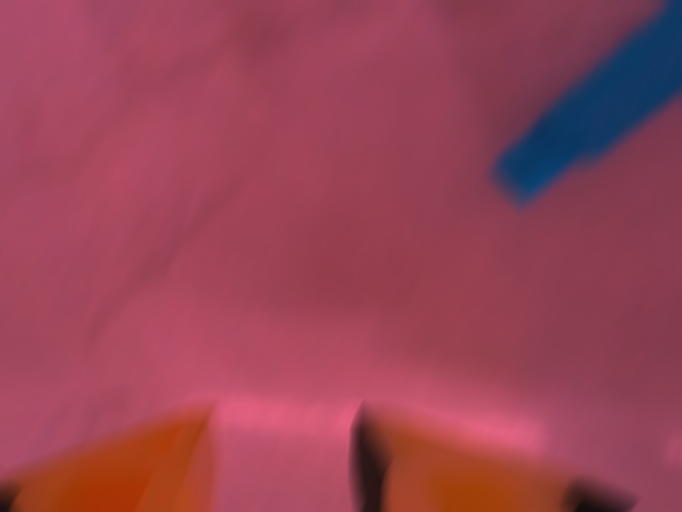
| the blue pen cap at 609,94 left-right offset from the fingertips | right: 5 cm |
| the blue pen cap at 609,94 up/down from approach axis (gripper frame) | up: 6 cm |
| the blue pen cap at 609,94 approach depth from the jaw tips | 1 cm |
